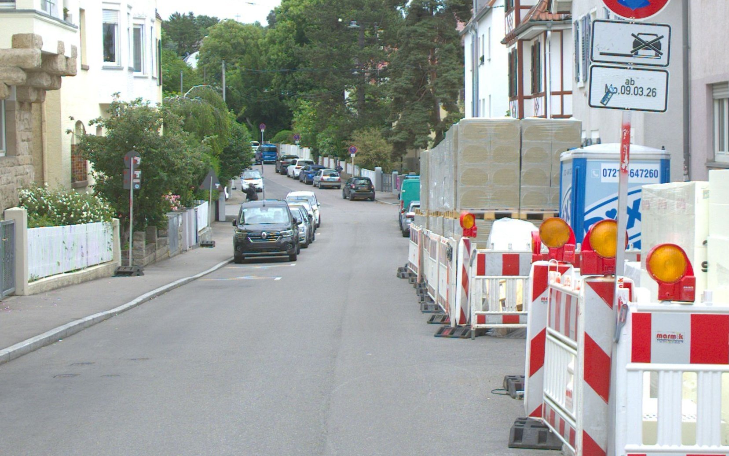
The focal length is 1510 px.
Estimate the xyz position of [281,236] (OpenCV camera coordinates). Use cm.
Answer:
(-236, 25, 4294)

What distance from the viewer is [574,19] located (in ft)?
151

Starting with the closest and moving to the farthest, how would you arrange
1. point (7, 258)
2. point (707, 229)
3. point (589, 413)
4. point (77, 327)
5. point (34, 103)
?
point (589, 413) < point (707, 229) < point (77, 327) < point (7, 258) < point (34, 103)

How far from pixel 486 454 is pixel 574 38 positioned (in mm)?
38080

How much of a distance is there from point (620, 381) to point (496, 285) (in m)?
12.7

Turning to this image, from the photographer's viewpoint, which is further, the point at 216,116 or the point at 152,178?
the point at 216,116

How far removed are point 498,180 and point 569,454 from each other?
11.1m

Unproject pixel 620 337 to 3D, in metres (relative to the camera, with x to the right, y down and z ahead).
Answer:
(1.31, 0.56, 7.76)

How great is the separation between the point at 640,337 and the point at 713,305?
2009 millimetres

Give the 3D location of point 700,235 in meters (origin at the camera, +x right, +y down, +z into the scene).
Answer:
(2.09, 0.04, 9.41)

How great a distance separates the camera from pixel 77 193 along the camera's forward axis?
39.3 m

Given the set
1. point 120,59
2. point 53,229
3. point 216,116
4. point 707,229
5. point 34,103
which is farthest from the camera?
point 216,116

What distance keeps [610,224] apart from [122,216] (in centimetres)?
1908

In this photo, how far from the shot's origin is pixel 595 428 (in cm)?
771

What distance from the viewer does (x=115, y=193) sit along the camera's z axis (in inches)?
1539

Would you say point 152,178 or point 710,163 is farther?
point 152,178

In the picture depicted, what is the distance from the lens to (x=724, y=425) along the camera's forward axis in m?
9.15

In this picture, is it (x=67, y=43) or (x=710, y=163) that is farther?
(x=67, y=43)

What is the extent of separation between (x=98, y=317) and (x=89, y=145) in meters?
20.7

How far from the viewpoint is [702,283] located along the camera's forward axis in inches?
363

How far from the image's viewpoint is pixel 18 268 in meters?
25.0

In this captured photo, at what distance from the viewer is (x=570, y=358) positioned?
9.34 m

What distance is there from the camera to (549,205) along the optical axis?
20354 mm
